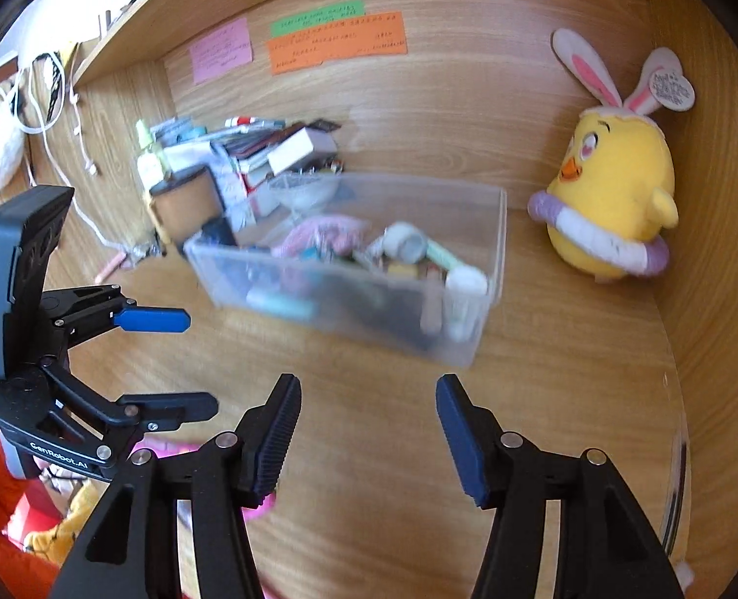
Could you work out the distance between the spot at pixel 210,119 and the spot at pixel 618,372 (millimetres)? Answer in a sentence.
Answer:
Measured in 3D, the distance from the spot at pixel 210,119 to the spot at pixel 618,372 is 683 millimetres.
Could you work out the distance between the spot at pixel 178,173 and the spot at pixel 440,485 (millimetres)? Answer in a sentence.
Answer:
Measured in 3D, the distance from the spot at pixel 178,173 to the spot at pixel 440,485 is 451 millimetres.
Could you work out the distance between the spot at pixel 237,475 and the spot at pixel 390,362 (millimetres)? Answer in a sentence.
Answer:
Measured in 3D, the distance from the spot at pixel 237,475 to the spot at pixel 390,362 is 164 millimetres.
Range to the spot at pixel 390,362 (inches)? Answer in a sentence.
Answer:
The z-distance from the camera to the spot at pixel 390,362 is 8.6 inches.
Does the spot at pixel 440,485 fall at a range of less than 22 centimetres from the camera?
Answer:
Yes.
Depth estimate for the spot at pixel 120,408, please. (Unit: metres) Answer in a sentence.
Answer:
The spot at pixel 120,408 lies at roughly 0.096 metres from the camera.
